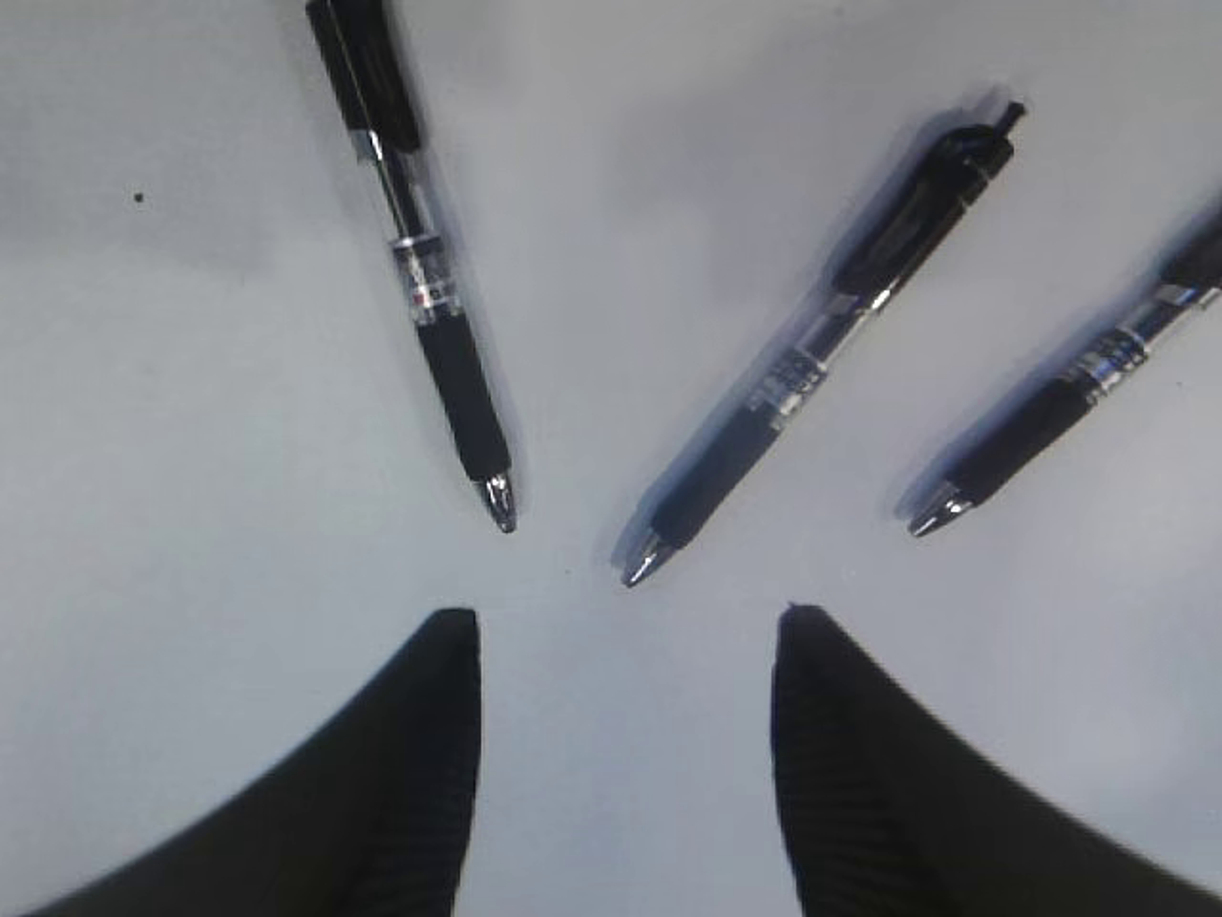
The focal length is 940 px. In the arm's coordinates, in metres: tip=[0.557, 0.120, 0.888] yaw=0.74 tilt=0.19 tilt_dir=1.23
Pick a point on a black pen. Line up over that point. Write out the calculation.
Black pen: pixel (1190, 281)
Where the gripper would land: (548, 429)
Gap right in the picture ≈ 0.161 m
Gap up in the picture ≈ 0.033 m
Picture right, in the arm's axes = (cos(yaw), sin(yaw)) = (cos(0.74), sin(0.74)) = (0.738, 0.674)
Picture up, in the arm's axes = (-sin(yaw), cos(yaw)) = (-0.674, 0.738)
Move = gap right × picture right + gap up × picture up = 0.161 × (0.738, 0.674) + 0.033 × (-0.674, 0.738) = (0.097, 0.133) m
Target = tip + move = (0.557, 0.120) + (0.097, 0.133) = (0.654, 0.253) m
Distance to move = √(0.097² + 0.133²) = 0.165 m
Lined up to begin with (within 0.02 m)? 0.165 ≥ 0.02, so no
